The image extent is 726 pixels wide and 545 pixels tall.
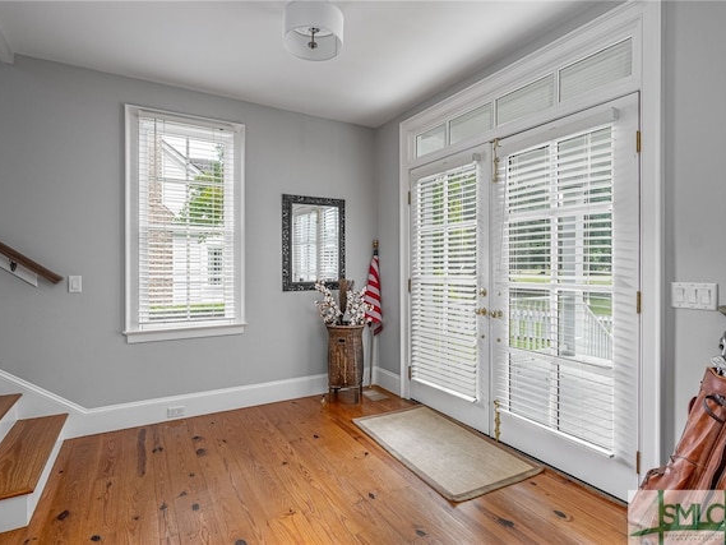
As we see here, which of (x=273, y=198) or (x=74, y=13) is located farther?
(x=273, y=198)

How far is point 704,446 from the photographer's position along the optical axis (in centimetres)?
158

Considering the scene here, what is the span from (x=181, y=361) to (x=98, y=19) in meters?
2.47

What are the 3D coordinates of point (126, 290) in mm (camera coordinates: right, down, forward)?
(-1864, 141, 3044)

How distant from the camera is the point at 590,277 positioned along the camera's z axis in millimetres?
2291

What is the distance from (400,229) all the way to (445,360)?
130cm

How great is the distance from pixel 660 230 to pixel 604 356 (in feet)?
2.42

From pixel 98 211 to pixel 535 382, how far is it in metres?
3.39

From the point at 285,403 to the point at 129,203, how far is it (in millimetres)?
2176

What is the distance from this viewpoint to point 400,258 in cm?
383

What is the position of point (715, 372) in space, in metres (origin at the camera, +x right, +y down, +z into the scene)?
(1.45, 0.41, 1.67)

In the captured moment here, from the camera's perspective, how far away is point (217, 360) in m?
3.42

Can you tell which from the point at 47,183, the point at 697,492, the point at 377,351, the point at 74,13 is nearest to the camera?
the point at 697,492

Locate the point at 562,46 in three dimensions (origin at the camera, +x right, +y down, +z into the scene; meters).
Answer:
(1.21, -1.37, 2.43)

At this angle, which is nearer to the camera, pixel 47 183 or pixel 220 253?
pixel 47 183

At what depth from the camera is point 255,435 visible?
2964 mm

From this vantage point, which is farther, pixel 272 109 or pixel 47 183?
pixel 272 109

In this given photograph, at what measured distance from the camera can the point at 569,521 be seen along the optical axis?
2.01 m

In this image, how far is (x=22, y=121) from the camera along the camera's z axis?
271cm

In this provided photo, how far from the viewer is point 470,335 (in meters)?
3.10

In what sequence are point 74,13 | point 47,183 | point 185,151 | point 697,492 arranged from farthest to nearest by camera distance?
point 185,151 > point 47,183 > point 74,13 > point 697,492

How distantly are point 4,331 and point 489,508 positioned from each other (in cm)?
332

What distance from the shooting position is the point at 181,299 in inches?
129
